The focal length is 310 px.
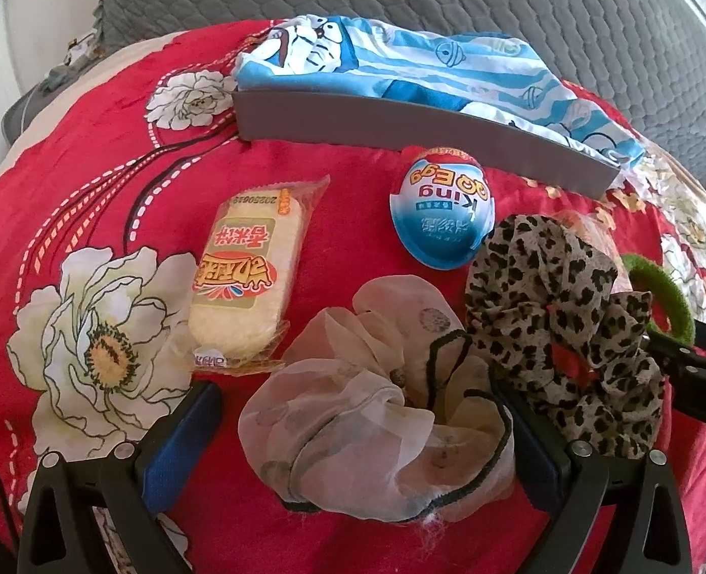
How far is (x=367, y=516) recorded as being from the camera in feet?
0.205

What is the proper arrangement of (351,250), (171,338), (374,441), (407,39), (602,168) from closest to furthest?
(374,441) → (171,338) → (351,250) → (602,168) → (407,39)

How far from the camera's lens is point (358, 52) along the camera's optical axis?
0.286m

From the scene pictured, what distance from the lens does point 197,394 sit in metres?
0.092

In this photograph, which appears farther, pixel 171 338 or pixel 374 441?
pixel 171 338

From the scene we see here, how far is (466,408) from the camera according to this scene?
0.089 meters

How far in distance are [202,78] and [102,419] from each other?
0.286 metres

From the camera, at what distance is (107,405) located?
4.04 inches

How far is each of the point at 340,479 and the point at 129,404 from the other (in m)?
0.105

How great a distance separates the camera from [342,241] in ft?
0.487

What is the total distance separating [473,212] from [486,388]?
0.238 ft

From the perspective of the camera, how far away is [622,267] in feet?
0.416

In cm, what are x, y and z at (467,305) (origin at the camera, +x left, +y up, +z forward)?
(-4.6, -0.8, 12.1)

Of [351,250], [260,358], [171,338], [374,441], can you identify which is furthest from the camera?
[351,250]

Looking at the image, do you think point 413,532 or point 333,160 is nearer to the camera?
point 413,532

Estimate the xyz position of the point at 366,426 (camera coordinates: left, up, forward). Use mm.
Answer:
(-3, -33, 69)

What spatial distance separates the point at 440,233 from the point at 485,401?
0.071 meters

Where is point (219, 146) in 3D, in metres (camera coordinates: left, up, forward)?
(0.092, 0.097, 0.186)

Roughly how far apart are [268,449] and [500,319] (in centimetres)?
9.0

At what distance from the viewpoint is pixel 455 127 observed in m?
0.175

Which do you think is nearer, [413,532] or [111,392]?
[413,532]

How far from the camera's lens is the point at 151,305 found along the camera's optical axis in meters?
0.127

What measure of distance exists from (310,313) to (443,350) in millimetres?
56
